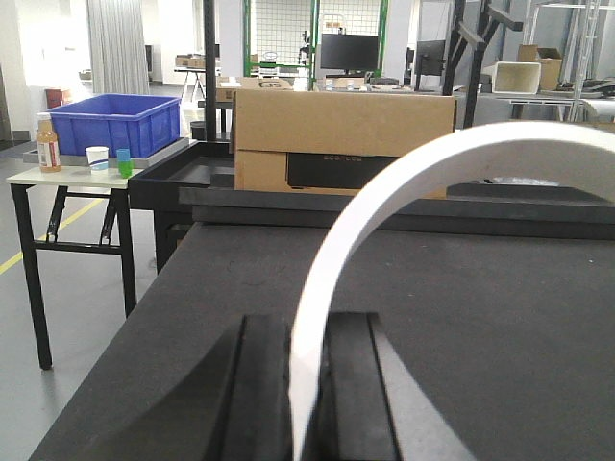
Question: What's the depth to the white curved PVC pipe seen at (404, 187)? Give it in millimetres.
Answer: 123 mm

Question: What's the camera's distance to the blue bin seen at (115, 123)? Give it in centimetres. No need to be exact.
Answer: 172 cm

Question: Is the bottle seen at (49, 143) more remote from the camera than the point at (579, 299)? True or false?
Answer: True

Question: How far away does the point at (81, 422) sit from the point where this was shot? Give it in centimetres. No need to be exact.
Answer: 52 cm

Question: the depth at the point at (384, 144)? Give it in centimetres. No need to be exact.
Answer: 104 cm

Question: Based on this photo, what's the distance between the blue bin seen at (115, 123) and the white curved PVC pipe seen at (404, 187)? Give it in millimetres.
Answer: 1754 mm

